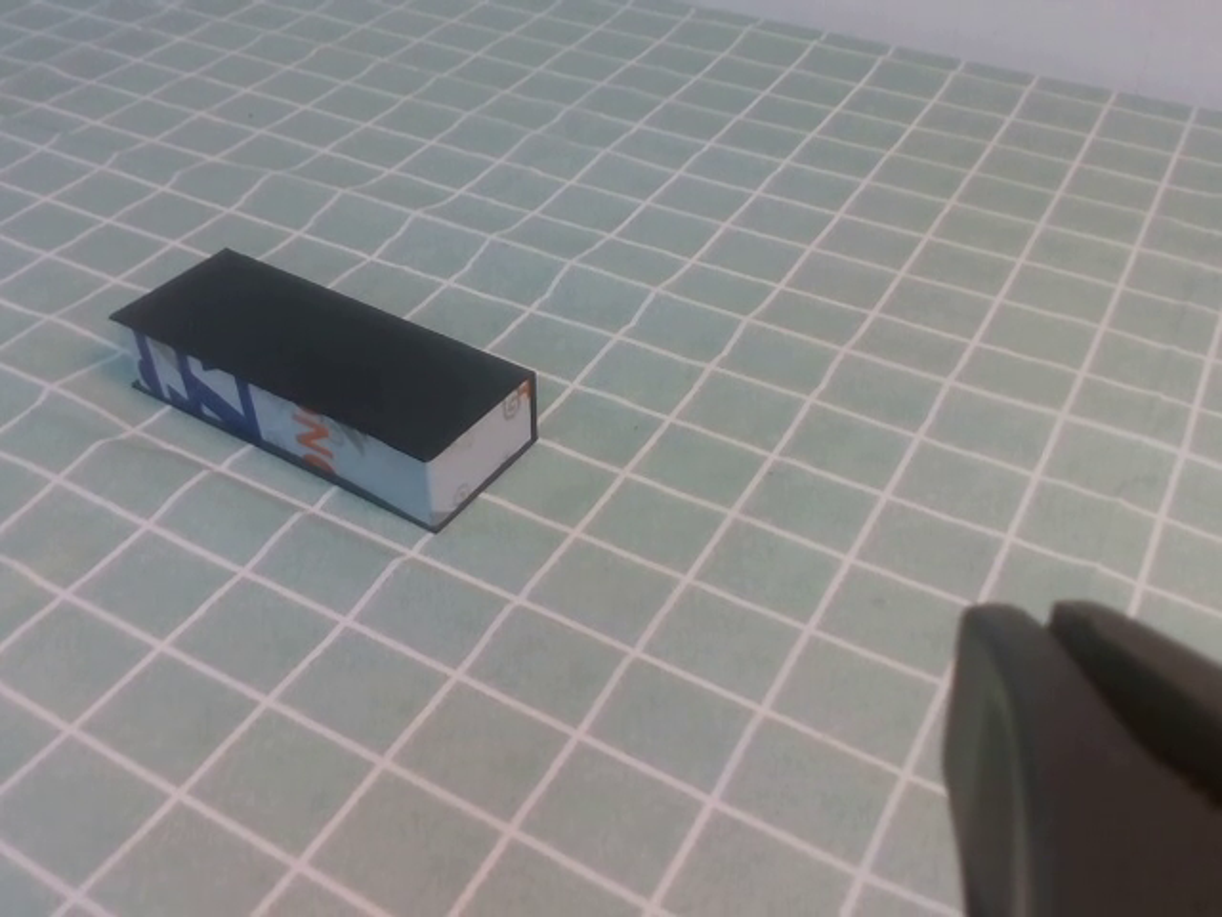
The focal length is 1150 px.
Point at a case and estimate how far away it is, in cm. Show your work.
Position in the image: (327, 383)
Endpoints: (148, 292), (510, 464)
Size in the image = √((510 - 148)² + (464 - 292)²) = 401 px
Actual size ≈ 18.1 cm
Depth = focal length × actual size / size in the image = 1150 × 18.1 / 401 = 51.9 cm
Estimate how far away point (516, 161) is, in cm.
70.5
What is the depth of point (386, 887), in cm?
35.4
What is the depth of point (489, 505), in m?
0.476
